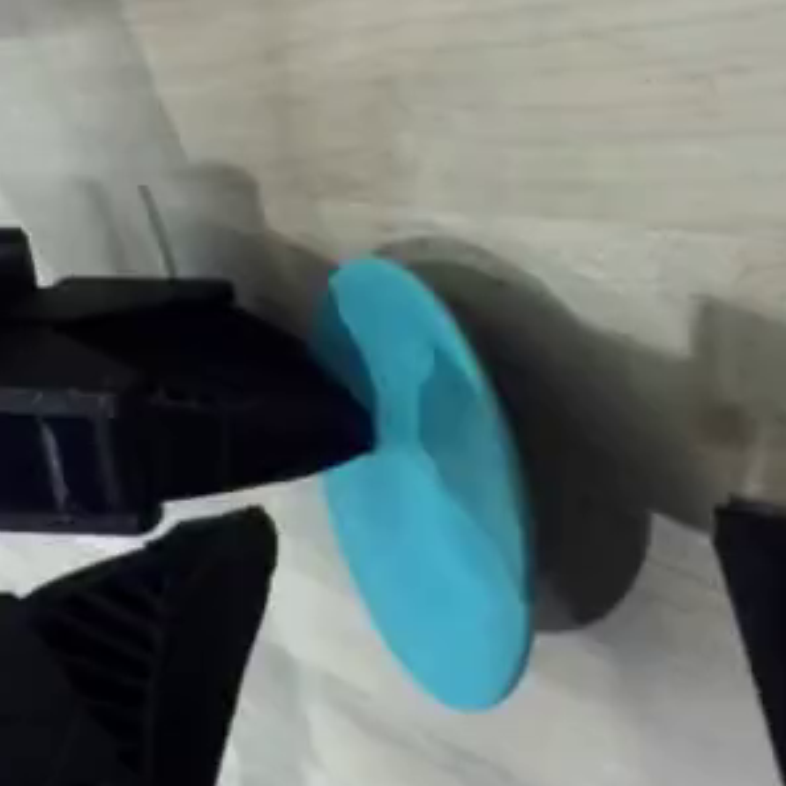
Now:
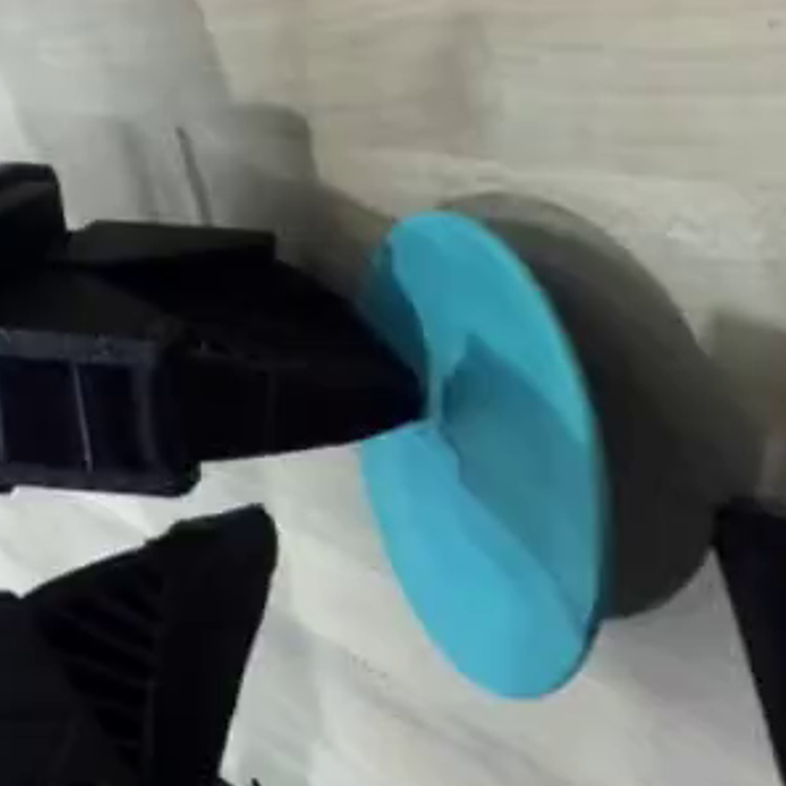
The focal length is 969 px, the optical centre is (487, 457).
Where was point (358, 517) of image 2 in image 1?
[328, 545]
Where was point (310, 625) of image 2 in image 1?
[293, 649]
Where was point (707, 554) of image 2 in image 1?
[643, 567]
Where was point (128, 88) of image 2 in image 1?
[92, 149]
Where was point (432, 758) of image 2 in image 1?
[414, 773]
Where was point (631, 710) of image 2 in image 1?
[587, 719]
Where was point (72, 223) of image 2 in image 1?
[43, 280]
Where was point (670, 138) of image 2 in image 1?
[571, 185]
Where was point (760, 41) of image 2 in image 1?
[640, 95]
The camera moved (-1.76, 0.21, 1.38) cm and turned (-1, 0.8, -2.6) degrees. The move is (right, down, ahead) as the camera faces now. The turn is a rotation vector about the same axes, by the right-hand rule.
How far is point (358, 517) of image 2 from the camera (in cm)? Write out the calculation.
Same point in image 1: (328, 545)
Lens distortion: small
With the camera's turn undone = (328, 545) rotated by (1, -0.8, 2.6) degrees = (311, 521)
Parallax in x = 311 - 358 = -47 px
Pixels from centre = 311 - 487 = -176 px
Depth = (focal length · move right - pixels from centre · move ahead) / parallax = (969 · (-1.76) - (-176) · 1.38) / (-47) = (-1705.44 - (-242.88)) / (-47) = -1462.56 / (-47) = 31.1 cm
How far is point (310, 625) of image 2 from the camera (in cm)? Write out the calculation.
Same point in image 1: (293, 649)
Lens distortion: small
With the camera's turn undone = (293, 649) rotated by (1, -0.8, 2.6) degrees = (271, 623)
Parallax in x = 271 - 310 = -39 px
Pixels from centre = 271 - 487 = -216 px
Depth = (focal length · move right - pixels from centre · move ahead) / parallax = (969 · (-1.76) - (-216) · 1.38) / (-39) = (-1705.44 - (-298.08)) / (-39) = -1407.36 / (-39) = 36.1 cm
